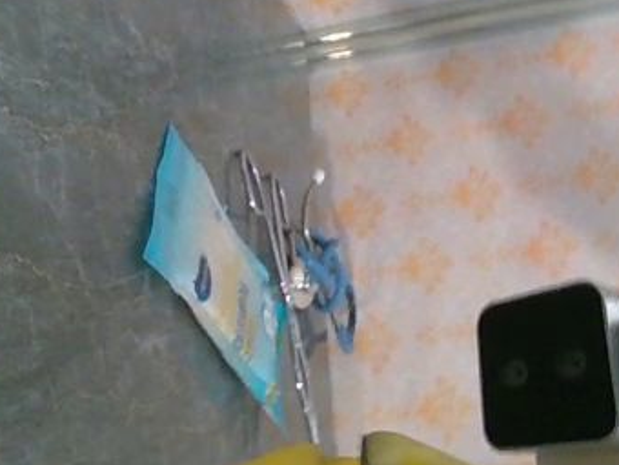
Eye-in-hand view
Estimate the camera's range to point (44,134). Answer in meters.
About 0.263 m from the camera.
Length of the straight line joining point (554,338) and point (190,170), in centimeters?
Around 23.9 cm, point to point.
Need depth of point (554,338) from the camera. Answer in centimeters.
Looks like 18.9 cm.
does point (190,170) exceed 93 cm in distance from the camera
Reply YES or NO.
NO
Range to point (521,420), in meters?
About 0.191 m.
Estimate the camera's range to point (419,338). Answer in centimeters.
The camera is 71.4 cm from point (419,338).
